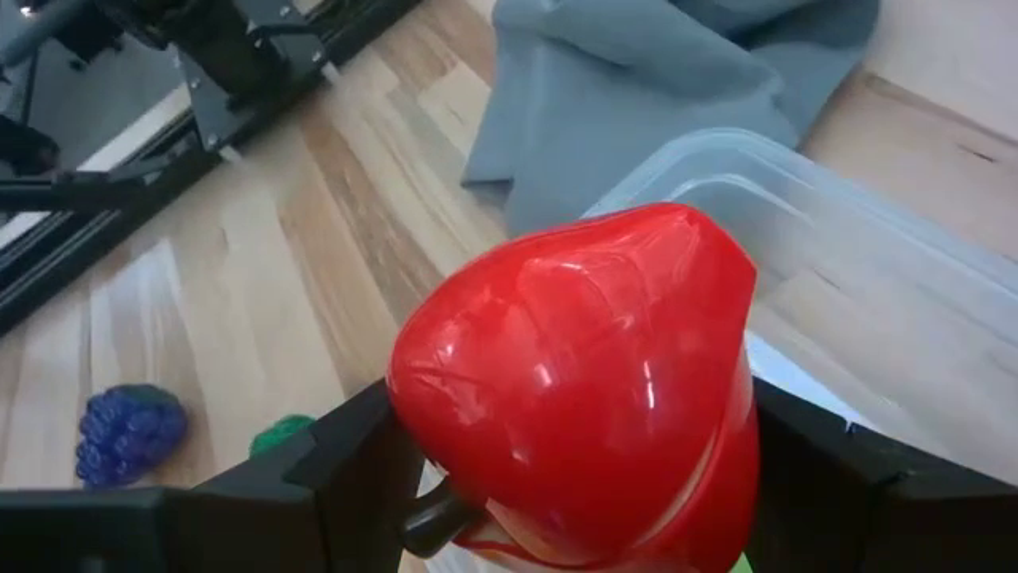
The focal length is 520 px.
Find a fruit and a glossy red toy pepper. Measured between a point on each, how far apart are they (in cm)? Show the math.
Fruit: pixel (132, 427), depth ≈ 27.7 cm
Glossy red toy pepper: pixel (570, 389), depth ≈ 6.4 cm
Offset across the image ≈ 22.1 cm
Depth offset = 27.7 - 6.4 = 21.3 cm
Distance = sqrt(offset across the image^2 + depth offset^2) = sqrt(22.1^2 + 21.3^2) = 30.7 cm
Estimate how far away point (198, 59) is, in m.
0.397
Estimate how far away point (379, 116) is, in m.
0.381
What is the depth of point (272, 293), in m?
0.338
